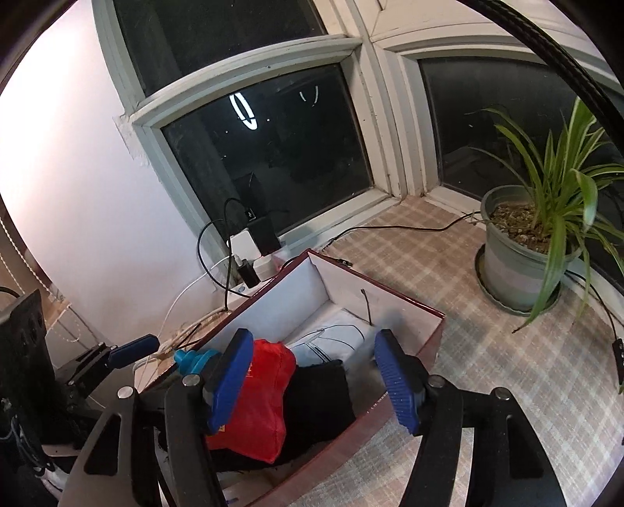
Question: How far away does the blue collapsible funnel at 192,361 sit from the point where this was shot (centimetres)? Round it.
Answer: 22 centimetres

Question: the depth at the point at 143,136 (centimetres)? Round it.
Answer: 25 centimetres

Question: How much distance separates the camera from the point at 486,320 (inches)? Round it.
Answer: 10 inches

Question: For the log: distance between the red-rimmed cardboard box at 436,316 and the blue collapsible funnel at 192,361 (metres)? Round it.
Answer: 0.24 metres

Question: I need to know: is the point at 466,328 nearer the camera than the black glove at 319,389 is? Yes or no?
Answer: no

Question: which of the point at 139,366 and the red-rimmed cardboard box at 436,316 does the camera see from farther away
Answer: the point at 139,366

